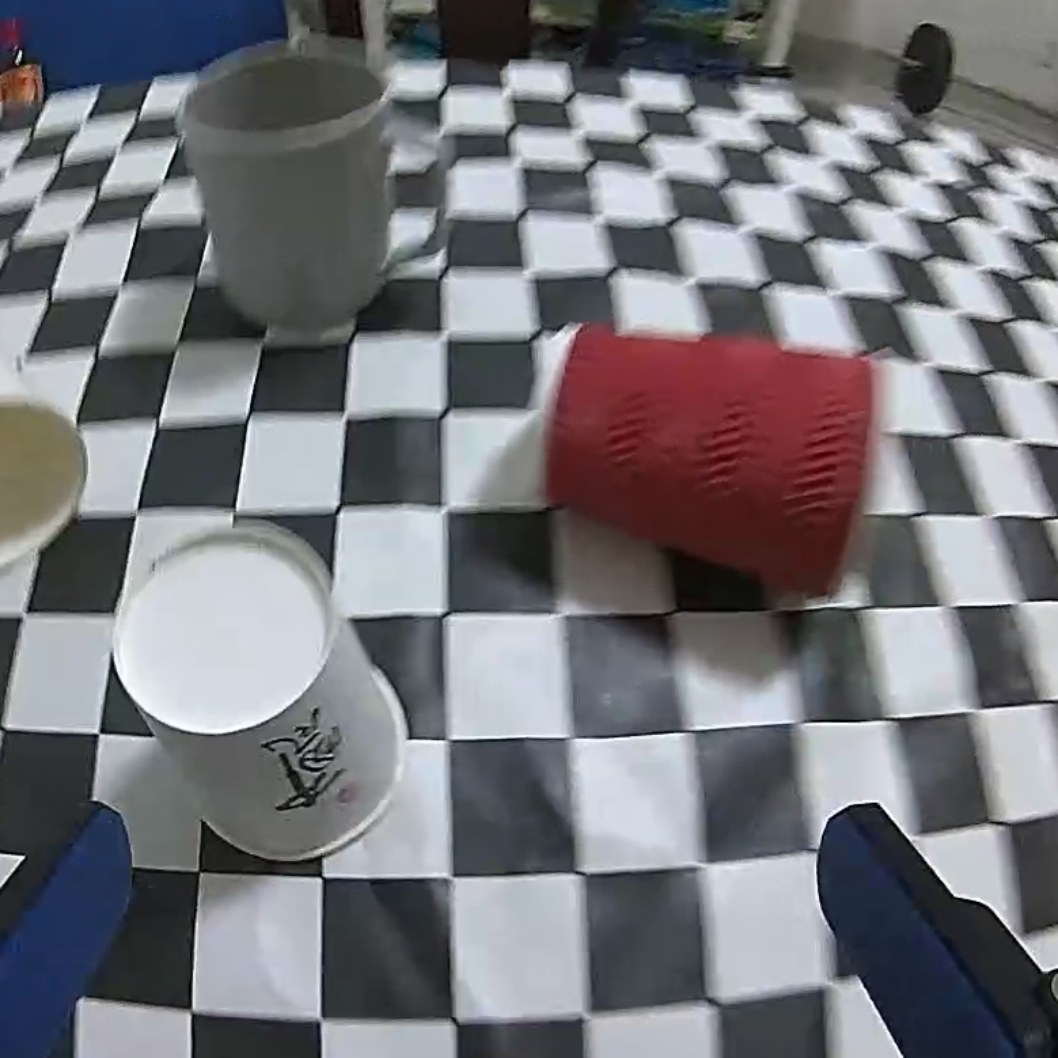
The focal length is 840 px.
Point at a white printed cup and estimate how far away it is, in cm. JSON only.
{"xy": [241, 663], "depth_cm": 18.0}
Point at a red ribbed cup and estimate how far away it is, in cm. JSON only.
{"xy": [716, 448], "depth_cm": 24.5}
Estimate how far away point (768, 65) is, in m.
1.72
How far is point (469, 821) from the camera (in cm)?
25.1
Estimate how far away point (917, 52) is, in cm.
184.1
